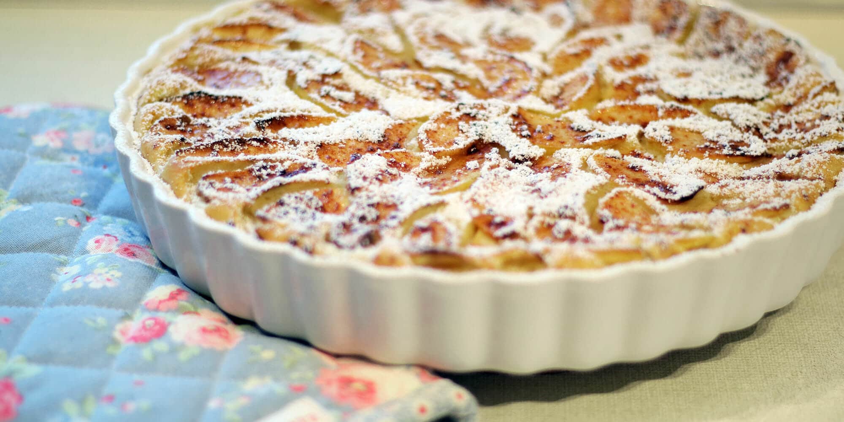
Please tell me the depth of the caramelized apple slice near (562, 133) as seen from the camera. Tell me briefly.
42.9 cm, roughly.
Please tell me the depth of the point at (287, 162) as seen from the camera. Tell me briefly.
39.6 cm, roughly.
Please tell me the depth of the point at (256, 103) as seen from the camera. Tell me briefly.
43.8 cm, roughly.
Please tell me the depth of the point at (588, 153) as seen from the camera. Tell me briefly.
41.0 cm, roughly.
